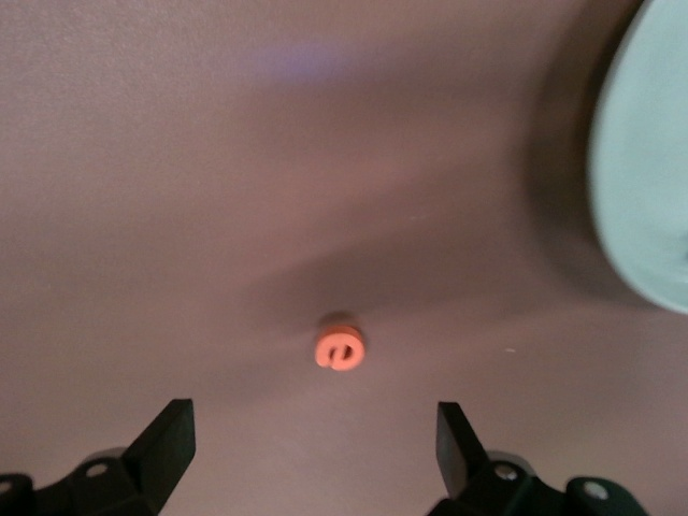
Which has the larger depth value, the surface at [43, 36] or the surface at [185, 289]?
1: the surface at [185, 289]
2: the surface at [43, 36]
Answer:
1
Please compare the surface at [565, 458] and the surface at [547, 362] and say which is nearer to the camera.
1: the surface at [565, 458]
2: the surface at [547, 362]
Answer:
2
How much distance separates the camera from the surface at [672, 175]?
1: 10 cm
2: 19 cm
Answer:
2
Estimate the distance that separates the surface at [672, 175] and the surface at [204, 489].
1: 136 cm
2: 67 cm
3: 33 cm
Answer:
3
Report the depth value at the surface at [204, 489].
1: 274 cm
2: 28 cm
3: 59 cm
4: 128 cm
Answer:
2
Estimate the camera's range to the surface at [517, 467].
1: 7 cm
2: 10 cm
3: 5 cm
Answer:
2
In three-dimensional space, how far apart are the surface at [547, 362] and the surface at [185, 289]?
1: 12 cm
2: 7 cm
3: 21 cm
Answer:
3
